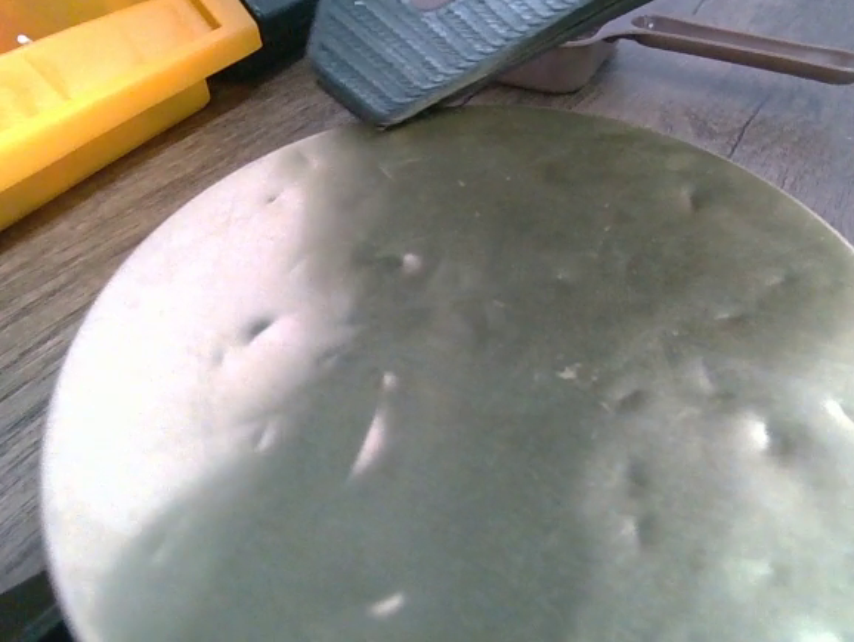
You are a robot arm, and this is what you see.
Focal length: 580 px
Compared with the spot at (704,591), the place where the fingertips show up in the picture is higher.
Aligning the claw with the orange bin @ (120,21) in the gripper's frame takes 0.111 metres to the left and 0.073 metres up.
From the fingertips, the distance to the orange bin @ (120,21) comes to 0.181 metres.
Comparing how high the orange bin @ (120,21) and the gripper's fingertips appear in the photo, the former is higher.
